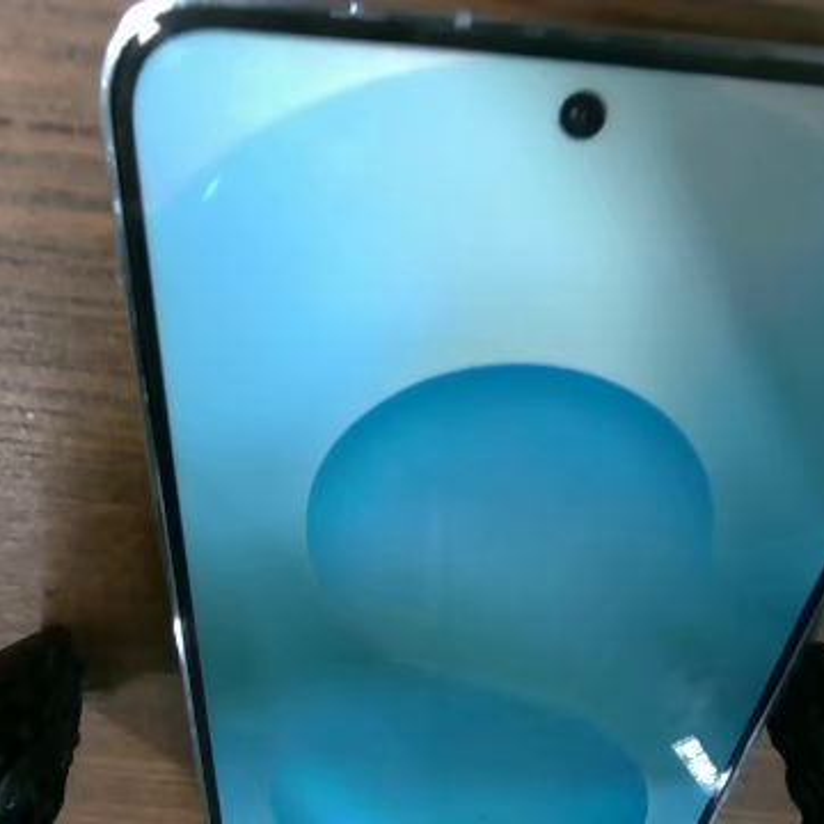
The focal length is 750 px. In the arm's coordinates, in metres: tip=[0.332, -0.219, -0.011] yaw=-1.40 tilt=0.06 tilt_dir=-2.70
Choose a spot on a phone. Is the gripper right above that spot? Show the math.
Phone: pixel (557, 271)
Going straight down, the gripper lands at: (430, 677)
Gap right in the picture ≈ 0.010 m
Gap up in the picture ≈ 0.057 m
Picture right, in the arm's axes = (cos(yaw), sin(yaw)) = (cos(-1.40), sin(-1.40)) = (0.170, -0.985)
Picture up, in the arm's axes = (-sin(yaw), cos(yaw)) = (0.985, 0.170)
Move = gap right · picture right + gap up · picture up = 0.010 · (0.170, -0.985) + 0.057 · (0.985, 0.170) = (0.058, 0.000) m
New position = tip + move = (0.332, -0.219) + (0.058, 0.000) = (0.390, -0.219) m
Length of the move = √(0.058² + 0.000²) = 0.058 m
Lined up (within 0.02 m)? 0.058 ≥ 0.02, so no
